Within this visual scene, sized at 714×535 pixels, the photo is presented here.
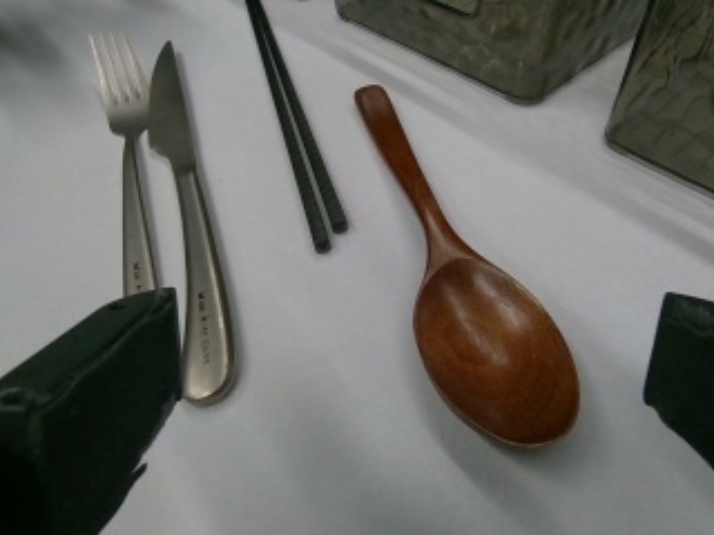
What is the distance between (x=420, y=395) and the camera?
0.144 meters

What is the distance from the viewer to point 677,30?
15.9 centimetres

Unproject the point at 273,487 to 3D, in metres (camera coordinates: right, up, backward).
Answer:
(-0.023, -0.060, -0.133)

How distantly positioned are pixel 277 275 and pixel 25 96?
21.6 cm

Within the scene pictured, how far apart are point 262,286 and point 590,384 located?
0.112 meters

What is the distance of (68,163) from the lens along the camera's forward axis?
236 mm

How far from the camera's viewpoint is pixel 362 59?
267 mm

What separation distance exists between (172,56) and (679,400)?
0.293m

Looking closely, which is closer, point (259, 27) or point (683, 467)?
point (683, 467)

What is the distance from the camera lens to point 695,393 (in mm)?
77

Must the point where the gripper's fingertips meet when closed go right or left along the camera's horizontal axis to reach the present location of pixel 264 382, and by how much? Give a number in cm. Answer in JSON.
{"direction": "left", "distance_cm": 3.9}

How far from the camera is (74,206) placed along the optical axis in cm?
21.6

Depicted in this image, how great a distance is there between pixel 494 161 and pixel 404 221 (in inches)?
1.98

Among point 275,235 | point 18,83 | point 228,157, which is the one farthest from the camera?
point 18,83

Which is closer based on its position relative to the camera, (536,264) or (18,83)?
(536,264)

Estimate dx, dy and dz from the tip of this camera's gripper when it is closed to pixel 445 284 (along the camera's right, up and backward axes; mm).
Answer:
(17, 1, -38)

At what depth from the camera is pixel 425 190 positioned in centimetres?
18.7

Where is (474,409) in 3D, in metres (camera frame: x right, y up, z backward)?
(0.031, -0.038, -0.128)

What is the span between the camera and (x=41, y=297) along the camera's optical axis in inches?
7.30

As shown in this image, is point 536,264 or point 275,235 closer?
point 536,264

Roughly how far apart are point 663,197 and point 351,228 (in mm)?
119

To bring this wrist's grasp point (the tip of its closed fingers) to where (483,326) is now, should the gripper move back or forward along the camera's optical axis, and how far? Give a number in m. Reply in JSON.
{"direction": "forward", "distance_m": 0.024}

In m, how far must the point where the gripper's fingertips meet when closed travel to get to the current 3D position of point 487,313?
0.038

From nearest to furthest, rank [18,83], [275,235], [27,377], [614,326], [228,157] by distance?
[27,377] → [614,326] → [275,235] → [228,157] → [18,83]

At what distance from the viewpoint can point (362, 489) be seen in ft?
0.427

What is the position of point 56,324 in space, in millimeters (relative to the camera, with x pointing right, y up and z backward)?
(-109, -21, -176)

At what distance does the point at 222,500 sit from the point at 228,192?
12.6 centimetres
